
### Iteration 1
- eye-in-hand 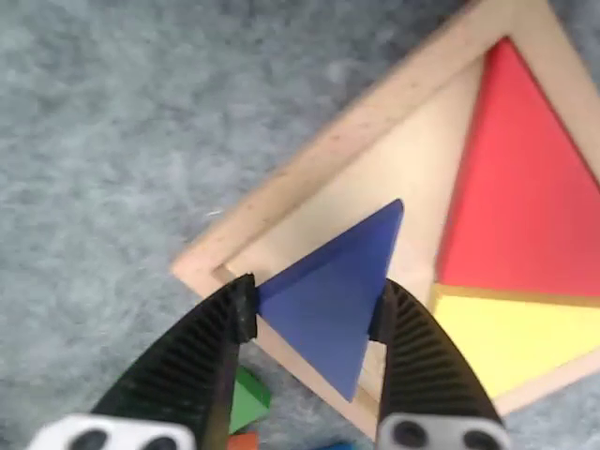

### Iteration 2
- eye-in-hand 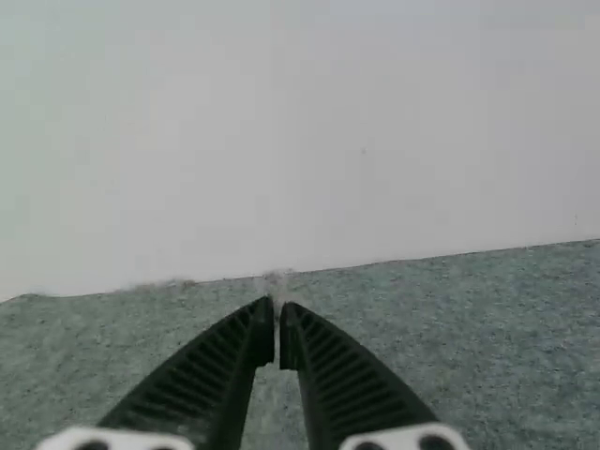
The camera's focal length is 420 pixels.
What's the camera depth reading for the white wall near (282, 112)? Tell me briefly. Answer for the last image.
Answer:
Approximately 38.2 centimeters.
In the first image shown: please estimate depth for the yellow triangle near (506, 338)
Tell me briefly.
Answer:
14.6 centimeters, roughly.
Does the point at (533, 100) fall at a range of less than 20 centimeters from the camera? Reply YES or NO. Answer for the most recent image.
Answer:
NO
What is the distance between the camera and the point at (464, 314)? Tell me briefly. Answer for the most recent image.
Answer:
That's 34.5 centimeters.
